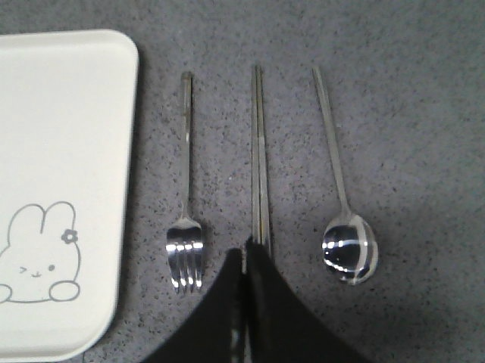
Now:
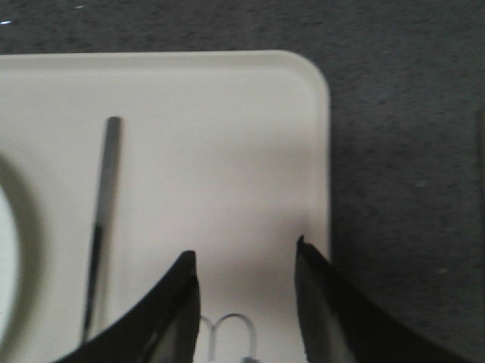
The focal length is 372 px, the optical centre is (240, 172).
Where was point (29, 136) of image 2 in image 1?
out of view
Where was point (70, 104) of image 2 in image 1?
out of view
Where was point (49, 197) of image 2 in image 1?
out of view
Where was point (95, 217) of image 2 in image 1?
out of view
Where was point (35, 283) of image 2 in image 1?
out of view
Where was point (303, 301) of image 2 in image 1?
on the gripper
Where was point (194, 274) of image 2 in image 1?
on the gripper
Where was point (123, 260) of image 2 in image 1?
out of view
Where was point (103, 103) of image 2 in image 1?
out of view
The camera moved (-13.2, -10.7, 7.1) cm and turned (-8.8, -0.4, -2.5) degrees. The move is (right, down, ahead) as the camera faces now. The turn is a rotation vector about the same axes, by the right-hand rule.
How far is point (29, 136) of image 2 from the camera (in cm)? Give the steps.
Same point in image 1: out of view, so can't triangulate
Depth ≈ 23.9 cm
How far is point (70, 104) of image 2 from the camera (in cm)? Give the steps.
Same point in image 1: out of view, so can't triangulate
Depth ≈ 24.3 cm
